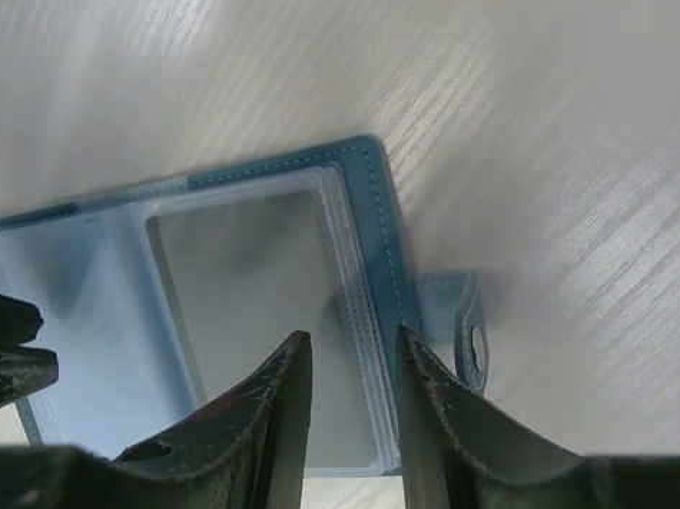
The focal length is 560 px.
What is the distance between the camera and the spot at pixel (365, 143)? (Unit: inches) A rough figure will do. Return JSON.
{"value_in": 6}
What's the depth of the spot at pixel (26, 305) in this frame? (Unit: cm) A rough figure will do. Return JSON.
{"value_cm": 17}
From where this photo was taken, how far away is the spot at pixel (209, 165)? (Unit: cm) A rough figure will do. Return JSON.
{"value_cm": 17}
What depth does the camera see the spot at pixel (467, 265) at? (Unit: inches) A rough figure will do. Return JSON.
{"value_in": 6}
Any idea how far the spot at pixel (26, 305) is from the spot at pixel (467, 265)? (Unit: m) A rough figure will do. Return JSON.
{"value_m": 0.13}
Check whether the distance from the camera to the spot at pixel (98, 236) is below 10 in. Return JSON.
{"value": true}
